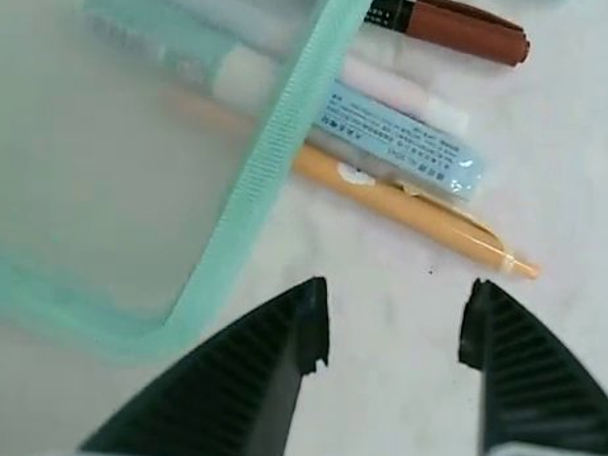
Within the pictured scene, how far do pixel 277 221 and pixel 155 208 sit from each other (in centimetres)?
4.4

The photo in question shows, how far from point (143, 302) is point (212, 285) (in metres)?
0.027

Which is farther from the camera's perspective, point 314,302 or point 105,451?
point 314,302

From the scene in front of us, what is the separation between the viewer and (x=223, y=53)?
0.212m

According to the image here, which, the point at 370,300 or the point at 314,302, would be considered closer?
the point at 314,302

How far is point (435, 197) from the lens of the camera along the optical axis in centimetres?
20.5

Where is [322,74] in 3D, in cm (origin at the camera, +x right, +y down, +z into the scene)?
(0.6, -5.2, 19.9)

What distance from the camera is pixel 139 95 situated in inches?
8.54

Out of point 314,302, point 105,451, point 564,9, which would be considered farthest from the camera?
point 564,9

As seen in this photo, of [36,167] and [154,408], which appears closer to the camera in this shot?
[154,408]

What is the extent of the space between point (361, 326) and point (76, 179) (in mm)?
116

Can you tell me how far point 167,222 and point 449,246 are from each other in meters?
0.102

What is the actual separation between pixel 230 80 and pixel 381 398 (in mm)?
128

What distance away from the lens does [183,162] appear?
21.8cm

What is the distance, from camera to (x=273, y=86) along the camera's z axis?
0.210m

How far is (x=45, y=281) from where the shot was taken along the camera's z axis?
8.85 inches

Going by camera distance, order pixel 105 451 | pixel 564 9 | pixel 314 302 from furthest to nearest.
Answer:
pixel 564 9
pixel 314 302
pixel 105 451

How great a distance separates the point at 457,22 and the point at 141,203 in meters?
0.129

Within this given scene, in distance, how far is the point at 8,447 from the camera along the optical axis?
0.766ft

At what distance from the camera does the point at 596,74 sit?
0.659ft

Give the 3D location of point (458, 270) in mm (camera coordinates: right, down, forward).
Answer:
(56, 15, 212)

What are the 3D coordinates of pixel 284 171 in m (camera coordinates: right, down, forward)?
(-0.007, -0.020, 0.206)

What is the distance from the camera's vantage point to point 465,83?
8.12 inches
